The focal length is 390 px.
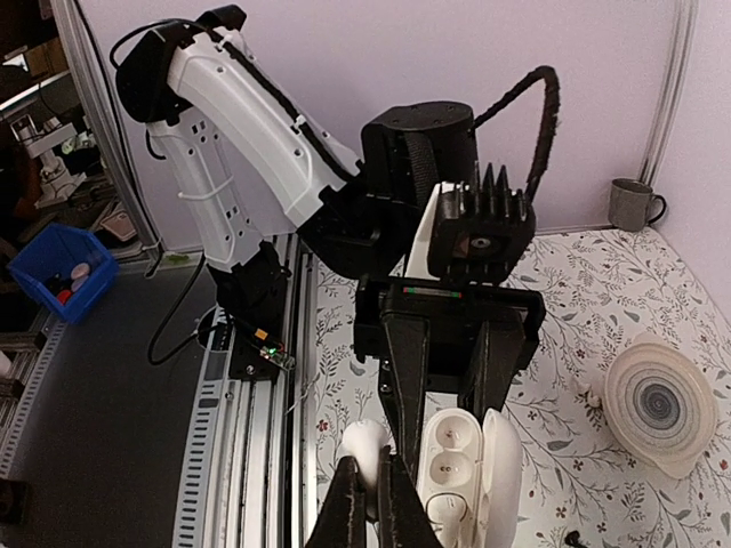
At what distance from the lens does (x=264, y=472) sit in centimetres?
40.2

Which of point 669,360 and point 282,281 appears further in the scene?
point 282,281

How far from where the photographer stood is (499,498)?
0.379ft

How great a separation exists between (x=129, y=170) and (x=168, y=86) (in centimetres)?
39.0

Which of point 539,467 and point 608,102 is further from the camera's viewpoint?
point 608,102

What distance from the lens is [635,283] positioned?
0.566 metres

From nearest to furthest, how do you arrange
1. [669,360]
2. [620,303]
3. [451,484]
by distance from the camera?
[451,484] → [669,360] → [620,303]

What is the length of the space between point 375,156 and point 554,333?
0.415 meters

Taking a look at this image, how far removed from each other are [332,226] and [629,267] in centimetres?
58.8

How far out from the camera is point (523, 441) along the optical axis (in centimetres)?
40.6

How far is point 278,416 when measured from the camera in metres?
0.457

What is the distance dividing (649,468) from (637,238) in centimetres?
47.9

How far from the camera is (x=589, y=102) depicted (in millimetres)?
575

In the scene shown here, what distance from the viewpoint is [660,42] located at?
48.4cm

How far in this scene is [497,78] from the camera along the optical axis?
0.551 metres

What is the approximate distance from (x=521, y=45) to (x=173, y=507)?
31.75 inches

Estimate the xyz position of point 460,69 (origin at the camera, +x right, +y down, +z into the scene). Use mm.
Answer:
(146, -316, 540)

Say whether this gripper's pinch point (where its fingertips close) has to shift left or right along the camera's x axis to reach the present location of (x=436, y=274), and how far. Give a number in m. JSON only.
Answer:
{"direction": "right", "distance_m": 0.028}

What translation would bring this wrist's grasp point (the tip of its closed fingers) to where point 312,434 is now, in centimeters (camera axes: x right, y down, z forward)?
(-6.7, 14.3, 34.5)

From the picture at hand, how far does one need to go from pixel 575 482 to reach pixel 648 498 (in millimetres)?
102

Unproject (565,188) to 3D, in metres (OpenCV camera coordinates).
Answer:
(0.397, -0.165, 0.697)

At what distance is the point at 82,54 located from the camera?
16.68 inches

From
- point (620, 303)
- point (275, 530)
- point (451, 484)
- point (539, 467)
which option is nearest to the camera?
point (451, 484)

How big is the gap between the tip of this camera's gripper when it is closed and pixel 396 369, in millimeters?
76

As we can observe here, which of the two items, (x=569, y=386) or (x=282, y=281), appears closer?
(x=569, y=386)

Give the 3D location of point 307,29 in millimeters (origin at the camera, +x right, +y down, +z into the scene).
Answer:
(-86, -350, 484)

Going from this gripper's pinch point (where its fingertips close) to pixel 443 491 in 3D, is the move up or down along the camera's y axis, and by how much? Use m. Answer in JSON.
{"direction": "down", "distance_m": 0.030}
